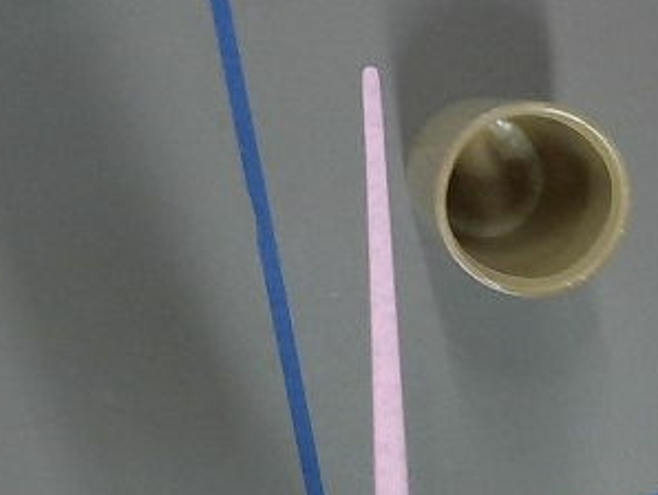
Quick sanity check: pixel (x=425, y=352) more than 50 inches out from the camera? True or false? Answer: False.
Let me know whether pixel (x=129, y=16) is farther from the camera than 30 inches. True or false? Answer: False.
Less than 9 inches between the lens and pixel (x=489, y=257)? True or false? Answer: False.
